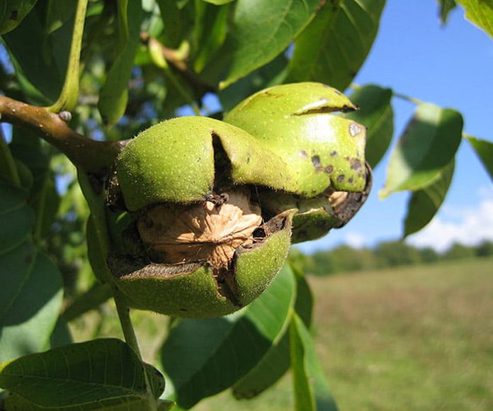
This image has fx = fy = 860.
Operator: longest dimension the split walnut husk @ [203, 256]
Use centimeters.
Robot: 4.7
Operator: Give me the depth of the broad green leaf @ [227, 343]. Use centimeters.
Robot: 31.3
